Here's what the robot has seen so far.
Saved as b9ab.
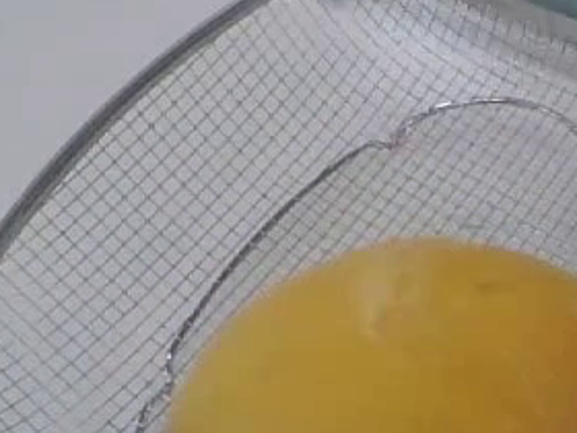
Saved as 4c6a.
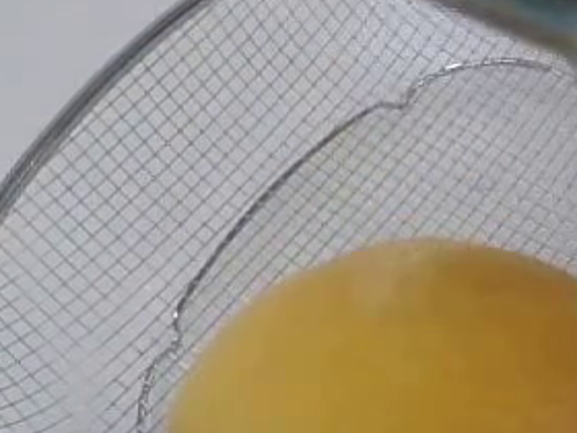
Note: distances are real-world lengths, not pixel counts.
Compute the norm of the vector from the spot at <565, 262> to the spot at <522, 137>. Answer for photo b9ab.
Roughly 0.063 m
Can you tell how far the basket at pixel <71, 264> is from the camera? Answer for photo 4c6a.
Roughly 0.392 m
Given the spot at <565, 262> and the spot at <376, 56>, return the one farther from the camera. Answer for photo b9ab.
The spot at <376, 56>
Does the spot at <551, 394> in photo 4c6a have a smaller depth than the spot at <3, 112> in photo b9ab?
Yes
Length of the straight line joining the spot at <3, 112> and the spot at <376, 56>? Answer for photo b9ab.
Roughly 0.197 m
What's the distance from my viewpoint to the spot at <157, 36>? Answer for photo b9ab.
Roughly 0.517 m
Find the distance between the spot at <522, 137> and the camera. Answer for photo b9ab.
Roughly 0.397 m
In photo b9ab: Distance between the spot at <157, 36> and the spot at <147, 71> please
Roughly 0.121 m
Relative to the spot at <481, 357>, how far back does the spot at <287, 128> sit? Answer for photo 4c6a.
Roughly 0.320 m
